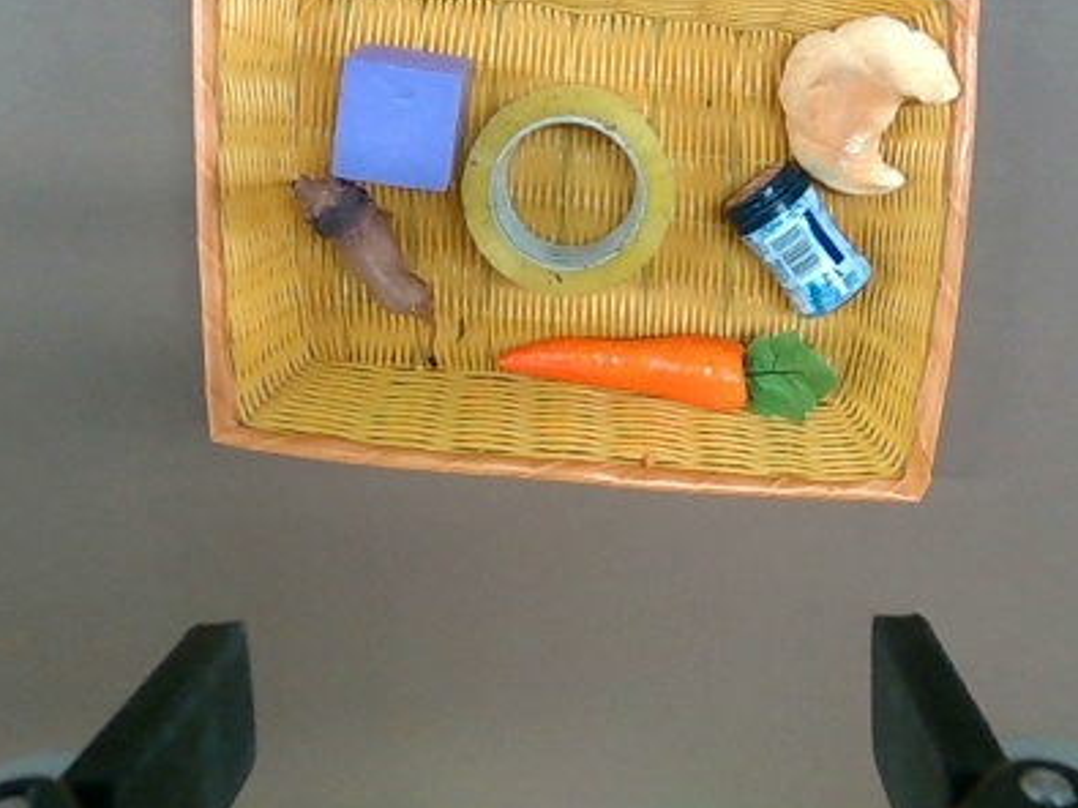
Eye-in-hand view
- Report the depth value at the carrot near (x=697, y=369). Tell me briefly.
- The range from the camera to the carrot near (x=697, y=369) is 0.579 meters.
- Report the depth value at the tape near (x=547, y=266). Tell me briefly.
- The range from the camera to the tape near (x=547, y=266) is 0.562 meters.
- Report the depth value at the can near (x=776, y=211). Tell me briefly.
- The range from the camera to the can near (x=776, y=211) is 0.560 meters.
